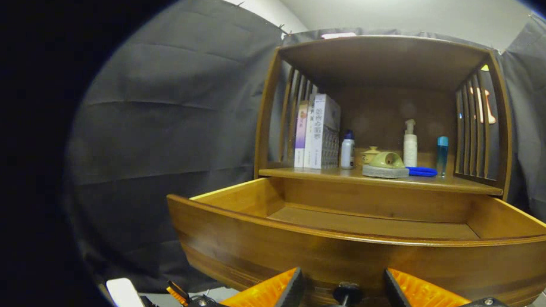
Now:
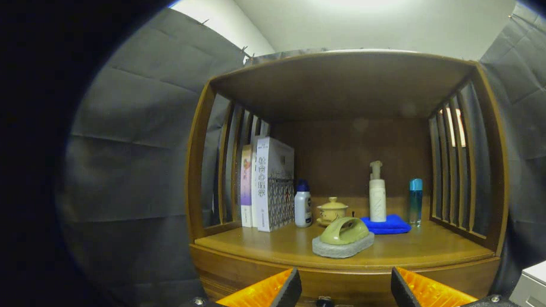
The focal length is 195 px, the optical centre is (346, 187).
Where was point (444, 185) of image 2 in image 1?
[465, 144]
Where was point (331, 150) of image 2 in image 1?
[372, 111]
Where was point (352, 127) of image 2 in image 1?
[391, 93]
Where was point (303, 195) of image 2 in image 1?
[349, 142]
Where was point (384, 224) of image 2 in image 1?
[415, 168]
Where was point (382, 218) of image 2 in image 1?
[413, 165]
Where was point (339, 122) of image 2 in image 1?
[379, 88]
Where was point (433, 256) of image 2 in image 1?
[452, 184]
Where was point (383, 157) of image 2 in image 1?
[416, 118]
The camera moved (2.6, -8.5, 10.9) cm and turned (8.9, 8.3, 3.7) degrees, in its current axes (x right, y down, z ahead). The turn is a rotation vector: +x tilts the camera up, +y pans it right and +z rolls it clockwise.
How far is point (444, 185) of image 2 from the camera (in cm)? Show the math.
Match in image 1: (465, 144)
Lens distortion: too large to triangulate
Depth ≈ 47.0 cm
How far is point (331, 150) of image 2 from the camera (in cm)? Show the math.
Match in image 1: (372, 111)
Lens distortion: too large to triangulate
Depth ≈ 60.9 cm
